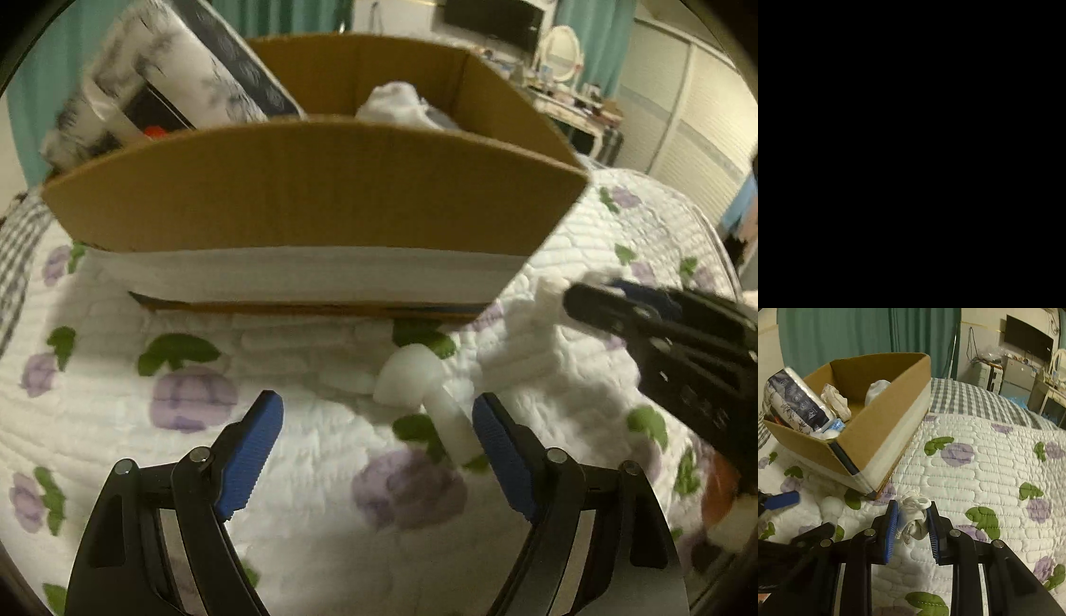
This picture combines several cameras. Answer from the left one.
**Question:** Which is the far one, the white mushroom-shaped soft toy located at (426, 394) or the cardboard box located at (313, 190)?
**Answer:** The white mushroom-shaped soft toy

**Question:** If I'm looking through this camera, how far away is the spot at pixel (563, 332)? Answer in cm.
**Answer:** Approx. 16.0 centimetres

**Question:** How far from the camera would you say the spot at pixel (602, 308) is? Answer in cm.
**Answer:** Approx. 10.3 centimetres

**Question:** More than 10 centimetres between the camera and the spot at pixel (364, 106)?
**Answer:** Yes

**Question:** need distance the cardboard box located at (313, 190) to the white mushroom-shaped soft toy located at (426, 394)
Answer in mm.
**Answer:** Approx. 97 millimetres

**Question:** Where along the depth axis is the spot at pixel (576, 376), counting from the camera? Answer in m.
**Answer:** Approx. 0.144 metres

